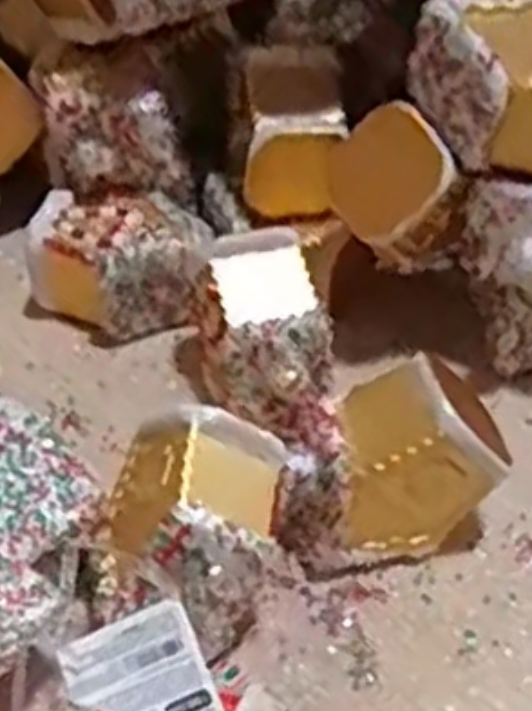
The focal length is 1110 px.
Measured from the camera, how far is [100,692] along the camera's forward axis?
1.148 ft

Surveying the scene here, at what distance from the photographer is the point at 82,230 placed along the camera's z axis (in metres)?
0.522

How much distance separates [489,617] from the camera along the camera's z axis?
40.2 cm

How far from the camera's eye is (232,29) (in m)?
0.545

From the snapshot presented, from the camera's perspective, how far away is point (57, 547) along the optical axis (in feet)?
1.247

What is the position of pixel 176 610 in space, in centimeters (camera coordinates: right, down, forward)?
(-3.0, 8.4, 36.0)

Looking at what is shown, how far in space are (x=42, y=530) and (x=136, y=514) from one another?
0.033 m

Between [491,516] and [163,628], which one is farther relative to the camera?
[491,516]

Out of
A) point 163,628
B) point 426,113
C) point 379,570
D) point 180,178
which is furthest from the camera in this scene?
point 180,178

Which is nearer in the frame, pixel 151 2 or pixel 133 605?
pixel 133 605

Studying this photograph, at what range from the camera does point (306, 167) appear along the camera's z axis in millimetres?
502

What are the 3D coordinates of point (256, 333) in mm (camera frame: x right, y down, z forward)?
(-4, -8, 445)

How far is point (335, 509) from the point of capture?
39.4 centimetres

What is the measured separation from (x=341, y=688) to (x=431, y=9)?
0.863 ft

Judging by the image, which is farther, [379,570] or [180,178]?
[180,178]

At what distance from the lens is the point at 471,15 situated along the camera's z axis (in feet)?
1.465

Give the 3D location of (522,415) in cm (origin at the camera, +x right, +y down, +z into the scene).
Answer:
(11.2, 2.6, 48.3)

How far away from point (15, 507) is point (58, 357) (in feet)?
0.502

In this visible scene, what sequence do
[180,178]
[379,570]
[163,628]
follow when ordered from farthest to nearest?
[180,178], [379,570], [163,628]

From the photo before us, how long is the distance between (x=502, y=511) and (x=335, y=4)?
0.712ft

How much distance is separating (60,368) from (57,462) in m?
0.132

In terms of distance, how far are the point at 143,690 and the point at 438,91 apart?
0.261 meters

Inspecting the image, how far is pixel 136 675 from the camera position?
0.352 m
